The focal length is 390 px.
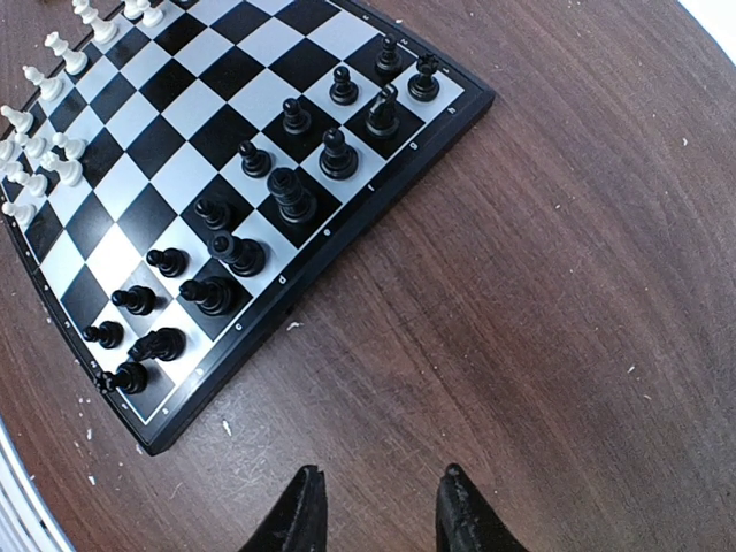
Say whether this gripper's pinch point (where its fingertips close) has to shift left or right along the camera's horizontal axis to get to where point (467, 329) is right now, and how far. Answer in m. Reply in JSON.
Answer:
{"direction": "right", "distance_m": 0.047}

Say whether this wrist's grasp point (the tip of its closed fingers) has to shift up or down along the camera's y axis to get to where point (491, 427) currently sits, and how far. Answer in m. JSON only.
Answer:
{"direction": "down", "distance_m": 0.027}

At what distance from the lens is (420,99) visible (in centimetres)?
19.6

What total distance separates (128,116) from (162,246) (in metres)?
0.10

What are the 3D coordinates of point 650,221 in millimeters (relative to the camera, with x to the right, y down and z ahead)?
(177, -33, 205)

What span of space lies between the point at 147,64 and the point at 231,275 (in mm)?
164

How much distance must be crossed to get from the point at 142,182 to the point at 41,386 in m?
0.16

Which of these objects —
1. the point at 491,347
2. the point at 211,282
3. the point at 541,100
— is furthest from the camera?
the point at 541,100

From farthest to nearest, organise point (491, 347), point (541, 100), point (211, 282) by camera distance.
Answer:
1. point (541, 100)
2. point (491, 347)
3. point (211, 282)

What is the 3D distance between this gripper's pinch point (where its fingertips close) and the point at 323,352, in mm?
109

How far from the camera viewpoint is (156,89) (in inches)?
7.96

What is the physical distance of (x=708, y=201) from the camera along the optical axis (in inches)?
8.16

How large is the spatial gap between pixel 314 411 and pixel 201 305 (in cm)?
7.8

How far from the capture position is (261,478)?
0.19m

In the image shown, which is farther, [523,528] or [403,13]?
[403,13]

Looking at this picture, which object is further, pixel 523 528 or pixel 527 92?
pixel 527 92

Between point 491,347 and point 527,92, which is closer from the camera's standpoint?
point 491,347

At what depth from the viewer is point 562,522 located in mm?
180

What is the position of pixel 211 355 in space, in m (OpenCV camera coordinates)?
(-0.081, 0.041, 0.180)

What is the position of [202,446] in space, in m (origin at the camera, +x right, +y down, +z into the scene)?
(-0.095, 0.097, 0.189)

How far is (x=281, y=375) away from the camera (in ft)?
0.64

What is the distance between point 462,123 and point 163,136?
6.74 inches

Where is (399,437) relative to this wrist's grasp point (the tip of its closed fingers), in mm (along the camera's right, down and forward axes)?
(12, 30, 98)

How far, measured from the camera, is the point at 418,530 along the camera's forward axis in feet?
0.60

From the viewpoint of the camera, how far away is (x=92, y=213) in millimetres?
191

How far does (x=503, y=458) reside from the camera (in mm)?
187
